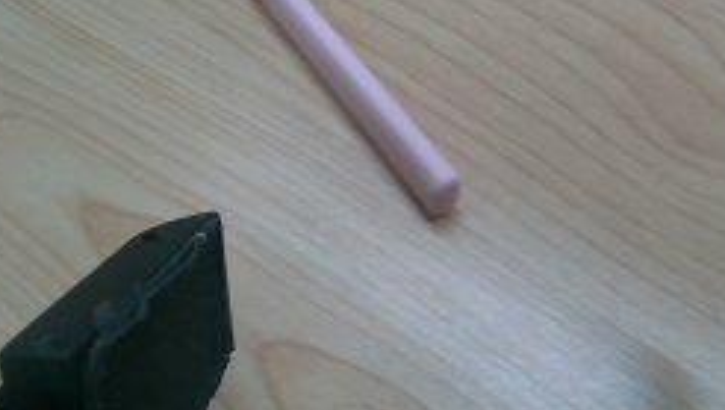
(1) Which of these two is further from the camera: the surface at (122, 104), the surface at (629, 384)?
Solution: The surface at (122, 104).
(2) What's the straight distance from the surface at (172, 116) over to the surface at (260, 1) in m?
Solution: 0.044 metres.
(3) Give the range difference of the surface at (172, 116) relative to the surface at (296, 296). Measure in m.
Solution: 0.029 metres.
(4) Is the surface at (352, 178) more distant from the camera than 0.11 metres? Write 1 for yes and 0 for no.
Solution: 1
